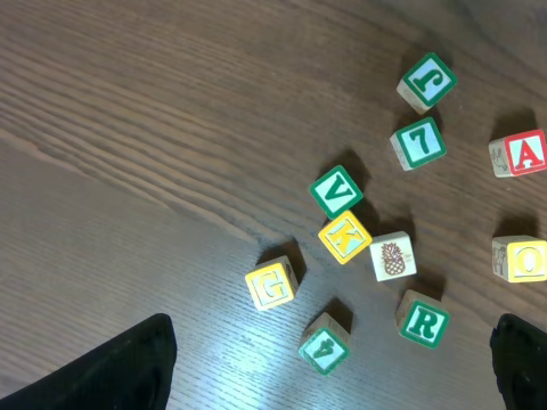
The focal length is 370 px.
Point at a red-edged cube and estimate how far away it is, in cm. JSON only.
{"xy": [519, 152], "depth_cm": 26.9}
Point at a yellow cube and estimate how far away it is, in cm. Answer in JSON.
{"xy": [344, 237], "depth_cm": 27.6}
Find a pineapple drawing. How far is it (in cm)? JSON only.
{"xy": [394, 267], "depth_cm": 27.5}
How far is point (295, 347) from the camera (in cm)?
31.2
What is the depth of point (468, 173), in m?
0.301
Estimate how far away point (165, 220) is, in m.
0.311
